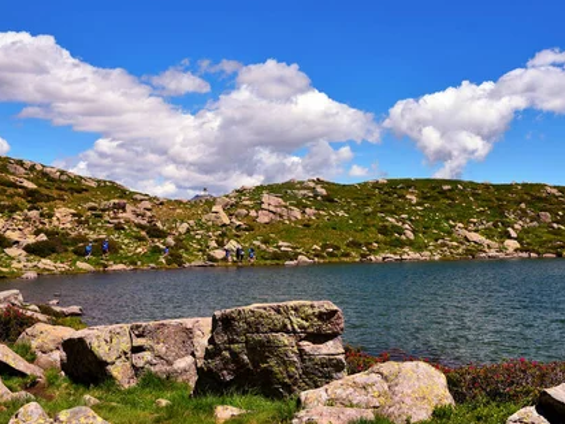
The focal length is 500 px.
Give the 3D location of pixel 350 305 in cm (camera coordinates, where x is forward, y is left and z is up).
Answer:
(4518, -626, -855)

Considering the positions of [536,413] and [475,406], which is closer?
[536,413]

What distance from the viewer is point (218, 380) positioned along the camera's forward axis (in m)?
17.3

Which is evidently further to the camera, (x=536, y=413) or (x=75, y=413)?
(x=536, y=413)

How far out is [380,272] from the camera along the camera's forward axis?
75.4 m

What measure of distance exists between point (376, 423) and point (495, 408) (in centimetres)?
357

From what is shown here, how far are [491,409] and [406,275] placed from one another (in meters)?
59.6

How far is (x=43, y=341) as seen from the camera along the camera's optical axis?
23.7 meters

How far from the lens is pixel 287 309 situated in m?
17.0

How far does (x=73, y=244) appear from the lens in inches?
3193

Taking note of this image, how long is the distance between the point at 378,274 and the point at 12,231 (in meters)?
55.9

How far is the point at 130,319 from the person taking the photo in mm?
39032

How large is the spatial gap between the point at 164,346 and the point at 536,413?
1323 centimetres

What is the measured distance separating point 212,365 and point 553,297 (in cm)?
4458

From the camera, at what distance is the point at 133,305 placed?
45470 mm

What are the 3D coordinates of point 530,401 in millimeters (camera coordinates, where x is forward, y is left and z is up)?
(14298, -7282, -5575)

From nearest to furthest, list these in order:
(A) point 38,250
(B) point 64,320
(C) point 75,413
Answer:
(C) point 75,413 < (B) point 64,320 < (A) point 38,250

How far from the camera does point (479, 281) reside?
6520 cm

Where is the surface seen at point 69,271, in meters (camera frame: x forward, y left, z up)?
(71.61, 29.83, -8.38)

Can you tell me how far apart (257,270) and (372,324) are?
44.3 m

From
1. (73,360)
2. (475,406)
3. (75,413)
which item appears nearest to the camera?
(75,413)

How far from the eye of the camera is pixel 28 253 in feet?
240
